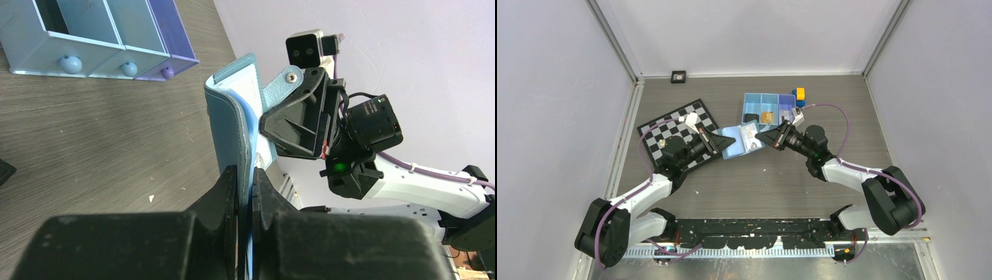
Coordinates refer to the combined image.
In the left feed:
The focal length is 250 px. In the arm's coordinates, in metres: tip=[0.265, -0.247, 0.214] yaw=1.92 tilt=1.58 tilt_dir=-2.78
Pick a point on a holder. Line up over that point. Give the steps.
Holder: at (230, 122)
Spot straight below the gripper: (59, 236)
Offset right in the image ≈ -0.028 m (as if seen from straight overhead; perspective puts the point's pixel right of the landing spot)
Offset up in the image ≈ 0.010 m
Image right, in the arm's axes = (cos(yaw), sin(yaw)) = (cos(1.92), sin(1.92)) = (-0.342, 0.940)
Image up, in the arm's axes = (-sin(yaw), cos(yaw)) = (-0.940, -0.342)
Move = offset right * image right + offset up * image up = -0.028 * (-0.342, 0.940) + 0.010 * (-0.940, -0.342) = (0.000, -0.030) m
Target = tip + move = (0.265, -0.247) + (0.000, -0.030) = (0.265, -0.277) m
Distance to move = sqrt(0.000^2 + (-0.030)^2) = 0.030 m
Already lined up (within 0.02 m)? 0.030 >= 0.02, so no
